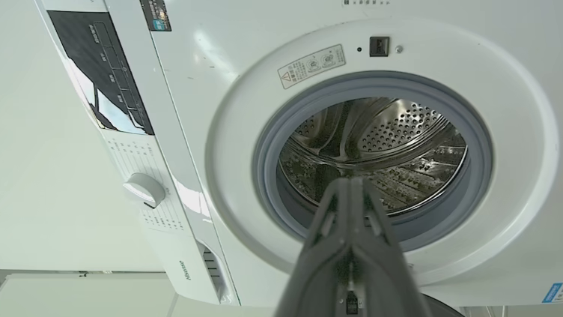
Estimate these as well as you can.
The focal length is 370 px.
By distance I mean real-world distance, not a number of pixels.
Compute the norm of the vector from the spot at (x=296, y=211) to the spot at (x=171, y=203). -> About 19 centimetres.
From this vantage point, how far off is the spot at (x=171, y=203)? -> About 58 centimetres.
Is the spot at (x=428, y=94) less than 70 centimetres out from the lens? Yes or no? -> Yes.
